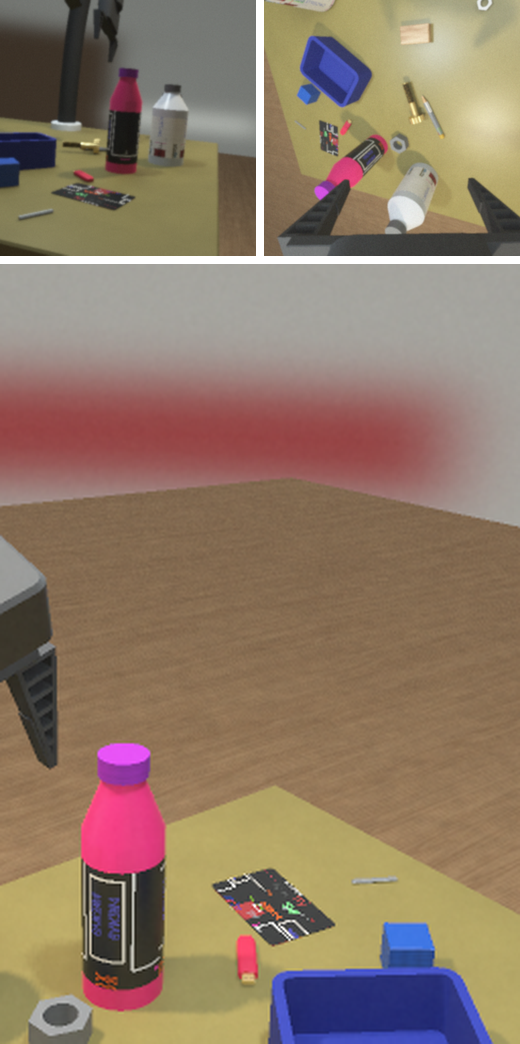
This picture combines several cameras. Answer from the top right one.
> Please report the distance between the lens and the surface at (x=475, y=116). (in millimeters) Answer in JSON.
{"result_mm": 302}
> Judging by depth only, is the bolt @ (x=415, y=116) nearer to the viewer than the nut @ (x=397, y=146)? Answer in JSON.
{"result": true}
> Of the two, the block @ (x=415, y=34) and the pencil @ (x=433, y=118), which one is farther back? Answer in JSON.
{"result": "pencil"}
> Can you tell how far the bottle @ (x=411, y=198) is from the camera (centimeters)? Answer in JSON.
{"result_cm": 30.0}
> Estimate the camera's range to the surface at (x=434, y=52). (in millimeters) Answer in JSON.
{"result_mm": 294}
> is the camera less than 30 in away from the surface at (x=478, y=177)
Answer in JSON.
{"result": true}
